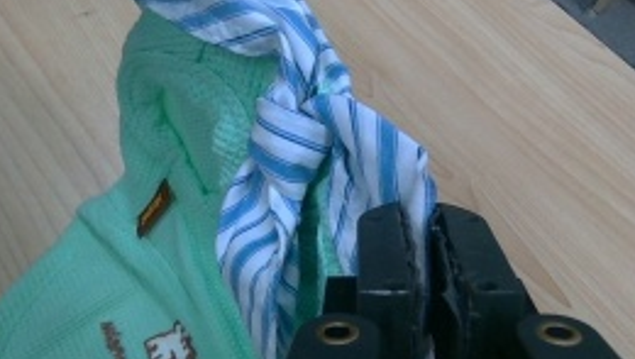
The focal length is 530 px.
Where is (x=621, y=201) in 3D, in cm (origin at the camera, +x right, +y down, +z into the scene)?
(18.4, 1.3, 30.3)

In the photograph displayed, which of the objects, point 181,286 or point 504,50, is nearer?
point 181,286

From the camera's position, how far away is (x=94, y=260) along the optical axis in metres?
0.263

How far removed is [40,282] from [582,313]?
0.268 metres

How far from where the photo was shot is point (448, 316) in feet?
0.258

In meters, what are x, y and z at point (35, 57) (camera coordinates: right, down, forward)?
(-0.164, -0.071, 0.334)

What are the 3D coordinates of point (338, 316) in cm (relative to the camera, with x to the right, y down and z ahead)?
(0.3, 1.8, 7.1)

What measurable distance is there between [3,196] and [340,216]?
24.1cm

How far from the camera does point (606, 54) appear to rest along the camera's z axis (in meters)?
0.374

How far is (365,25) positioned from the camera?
0.369 m

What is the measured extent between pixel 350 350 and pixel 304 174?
48 millimetres

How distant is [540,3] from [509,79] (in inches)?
3.58

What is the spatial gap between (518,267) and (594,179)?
8.6cm

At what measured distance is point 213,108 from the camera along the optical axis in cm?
15.0

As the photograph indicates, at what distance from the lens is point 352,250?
9.9cm

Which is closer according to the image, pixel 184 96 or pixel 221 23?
pixel 221 23

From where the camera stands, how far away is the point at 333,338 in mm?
68

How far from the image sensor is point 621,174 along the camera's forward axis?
0.315m

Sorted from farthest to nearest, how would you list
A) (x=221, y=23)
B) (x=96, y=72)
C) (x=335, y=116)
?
(x=96, y=72)
(x=221, y=23)
(x=335, y=116)

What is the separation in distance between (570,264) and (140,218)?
0.226 m

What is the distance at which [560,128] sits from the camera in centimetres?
33.2

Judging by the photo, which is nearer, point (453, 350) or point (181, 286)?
point (453, 350)

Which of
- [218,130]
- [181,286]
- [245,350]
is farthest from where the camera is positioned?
[181,286]
